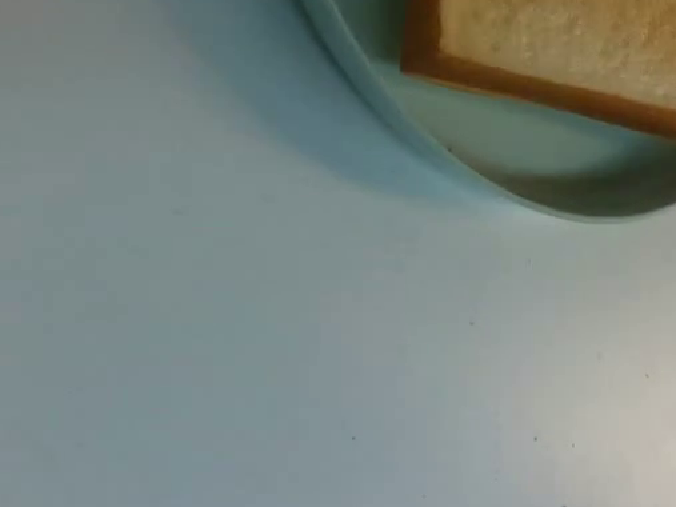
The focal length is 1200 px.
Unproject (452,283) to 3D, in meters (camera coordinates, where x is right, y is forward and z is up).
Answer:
(0.028, 0.291, -0.007)

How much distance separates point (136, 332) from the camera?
0.242m

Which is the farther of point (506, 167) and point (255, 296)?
point (506, 167)

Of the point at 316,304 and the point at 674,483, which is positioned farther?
the point at 674,483

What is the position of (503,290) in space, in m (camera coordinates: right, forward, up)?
(0.042, 0.301, -0.009)

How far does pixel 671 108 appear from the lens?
29.6 cm

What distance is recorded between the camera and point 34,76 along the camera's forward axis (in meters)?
0.234

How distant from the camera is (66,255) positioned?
235mm

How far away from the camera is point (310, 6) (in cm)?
26.3

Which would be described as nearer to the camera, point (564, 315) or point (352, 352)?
point (352, 352)

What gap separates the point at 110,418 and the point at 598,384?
139 millimetres

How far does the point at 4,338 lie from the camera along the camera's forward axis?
22.7 cm

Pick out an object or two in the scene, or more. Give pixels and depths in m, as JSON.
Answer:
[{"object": "plate", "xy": [332, 12], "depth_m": 0.255}]

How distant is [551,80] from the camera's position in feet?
0.910

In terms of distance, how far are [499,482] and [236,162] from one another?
10.4 cm

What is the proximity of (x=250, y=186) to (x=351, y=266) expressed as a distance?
0.103ft

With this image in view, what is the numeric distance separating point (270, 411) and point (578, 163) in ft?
0.365

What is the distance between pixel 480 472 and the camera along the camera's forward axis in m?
0.292
